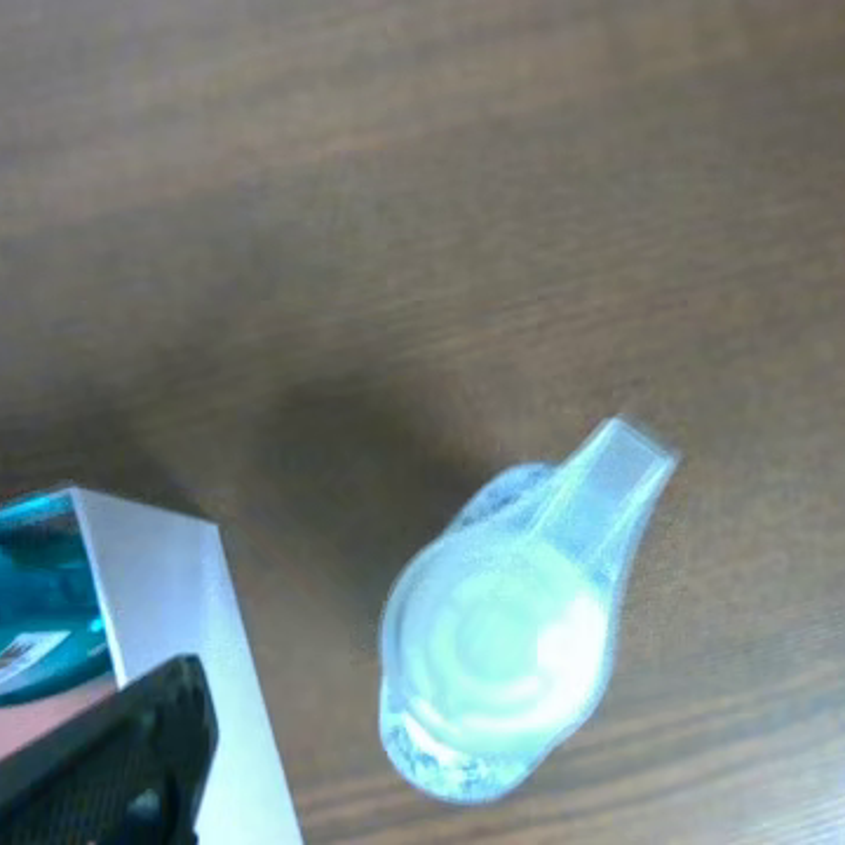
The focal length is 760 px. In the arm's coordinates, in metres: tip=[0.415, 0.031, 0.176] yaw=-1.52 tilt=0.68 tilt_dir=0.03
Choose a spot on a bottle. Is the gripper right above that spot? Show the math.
Bottle: pixel (503, 606)
Spot straight below the gripper: (528, 686)
Gap right in the picture ~ -0.003 m
Gap up in the picture ~ 0.012 m
Picture right, in the arm's axes = (cos(yaw), sin(yaw)) = (cos(-1.52), sin(-1.52)) = (0.051, -0.999)
Picture up, in the arm's axes = (-sin(yaw), cos(yaw)) = (0.999, 0.051)
Move = gap right * picture right + gap up * picture up = -0.003 * (0.051, -0.999) + 0.012 * (0.999, 0.051) = (0.012, 0.004) m
Target = tip + move = (0.415, 0.031) + (0.012, 0.004) = (0.427, 0.035) m
Distance to move = sqrt(0.012**2 + 0.004**2) = 0.013 m
Lined up (within 0.02 m)? 0.013 < 0.02, so yes
